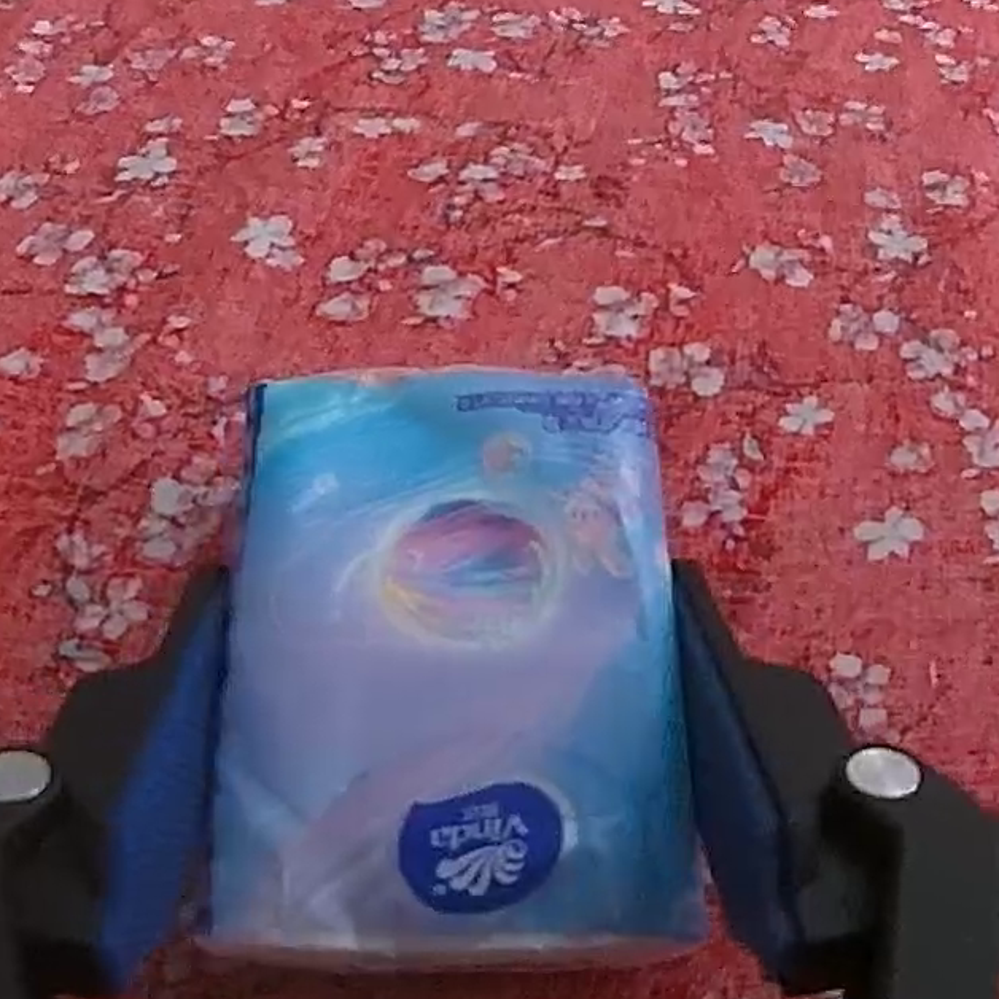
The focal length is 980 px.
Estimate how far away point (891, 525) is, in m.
0.139
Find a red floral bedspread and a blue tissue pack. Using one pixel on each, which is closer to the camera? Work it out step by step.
Red floral bedspread: at (460, 115), depth ≈ 19.5 cm
Blue tissue pack: at (452, 672), depth ≈ 9.9 cm
Compare the depths: 9.9 < 19.5
Closer to the camera: blue tissue pack
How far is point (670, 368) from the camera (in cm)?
15.6
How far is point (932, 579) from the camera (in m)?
0.133
